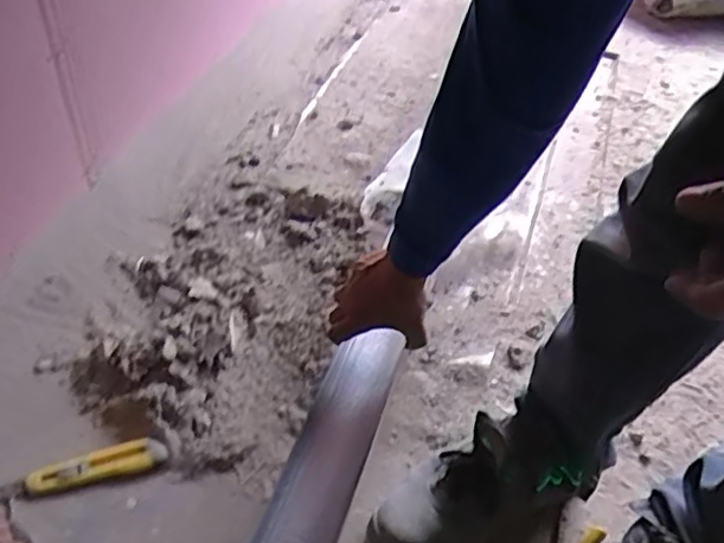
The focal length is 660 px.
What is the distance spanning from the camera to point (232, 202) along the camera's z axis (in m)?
1.17

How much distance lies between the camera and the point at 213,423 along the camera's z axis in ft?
2.76

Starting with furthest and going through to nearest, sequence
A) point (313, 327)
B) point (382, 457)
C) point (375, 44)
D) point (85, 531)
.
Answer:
point (375, 44) → point (313, 327) → point (382, 457) → point (85, 531)

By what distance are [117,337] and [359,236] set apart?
1.354ft

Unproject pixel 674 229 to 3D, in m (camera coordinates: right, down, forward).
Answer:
(0.231, -0.031, 0.482)

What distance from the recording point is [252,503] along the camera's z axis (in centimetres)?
79.0

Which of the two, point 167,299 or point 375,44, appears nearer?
point 167,299

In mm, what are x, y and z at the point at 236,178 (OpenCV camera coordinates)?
(-231, -171, 1220)

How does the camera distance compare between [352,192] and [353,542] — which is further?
[352,192]

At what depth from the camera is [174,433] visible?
2.689ft

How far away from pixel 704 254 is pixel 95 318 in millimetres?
813

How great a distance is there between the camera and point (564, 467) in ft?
2.32

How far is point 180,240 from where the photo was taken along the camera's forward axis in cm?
108.7

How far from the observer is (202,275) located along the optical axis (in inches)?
40.01

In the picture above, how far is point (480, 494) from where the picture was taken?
0.76m

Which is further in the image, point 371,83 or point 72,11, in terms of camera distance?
point 371,83

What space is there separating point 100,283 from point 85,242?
11.5cm

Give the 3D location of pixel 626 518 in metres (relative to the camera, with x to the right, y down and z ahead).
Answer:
(0.328, 0.307, 0.813)

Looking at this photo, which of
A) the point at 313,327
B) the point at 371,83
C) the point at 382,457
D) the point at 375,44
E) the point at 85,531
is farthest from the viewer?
the point at 375,44

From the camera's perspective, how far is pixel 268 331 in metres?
0.95

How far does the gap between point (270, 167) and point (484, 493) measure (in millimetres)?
731

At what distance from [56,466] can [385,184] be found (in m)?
0.69

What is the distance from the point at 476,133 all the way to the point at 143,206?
0.79 metres
